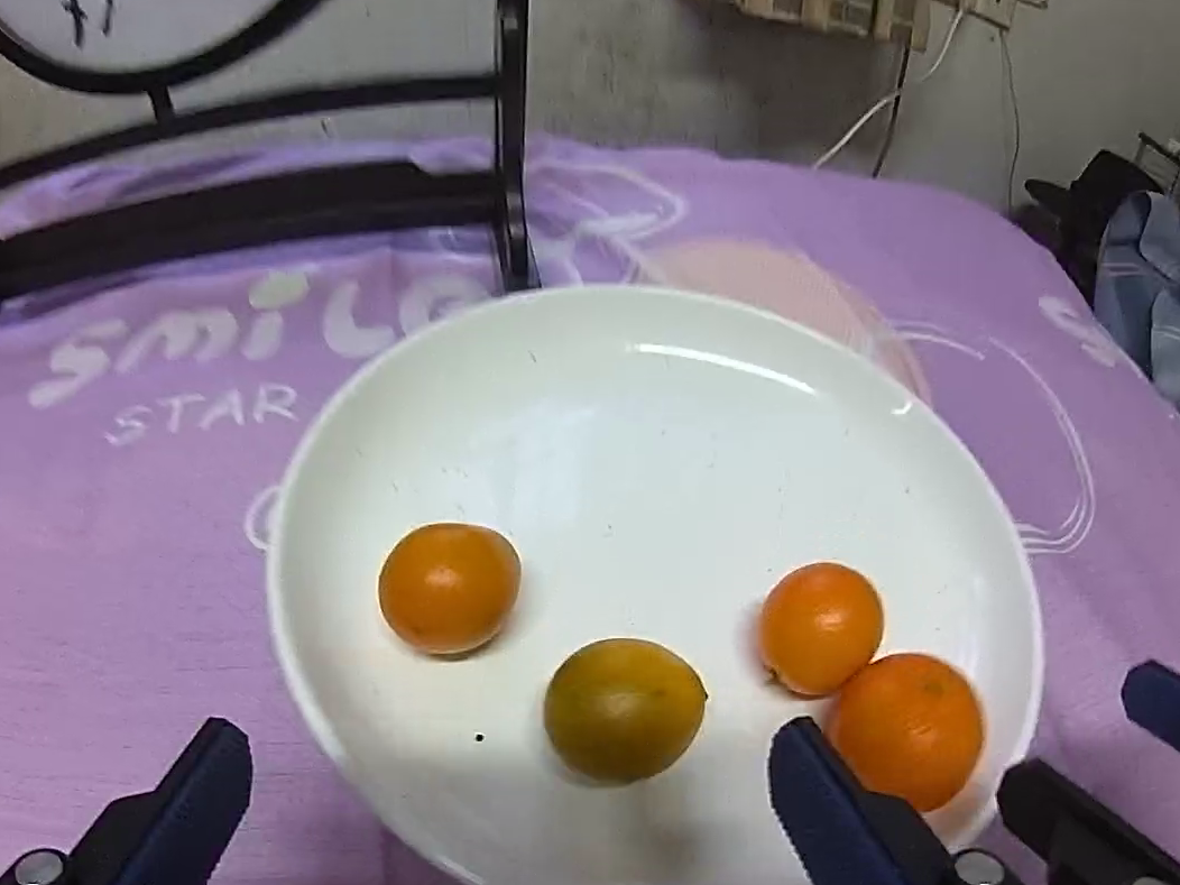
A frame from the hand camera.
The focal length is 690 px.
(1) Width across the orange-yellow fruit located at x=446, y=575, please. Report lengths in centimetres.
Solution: 3.9 cm
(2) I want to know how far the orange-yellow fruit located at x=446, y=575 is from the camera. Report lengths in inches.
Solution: 7.4 in
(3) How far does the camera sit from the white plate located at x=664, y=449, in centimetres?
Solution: 26.1 cm
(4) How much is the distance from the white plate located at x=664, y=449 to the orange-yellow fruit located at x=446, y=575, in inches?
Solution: 4.6 in
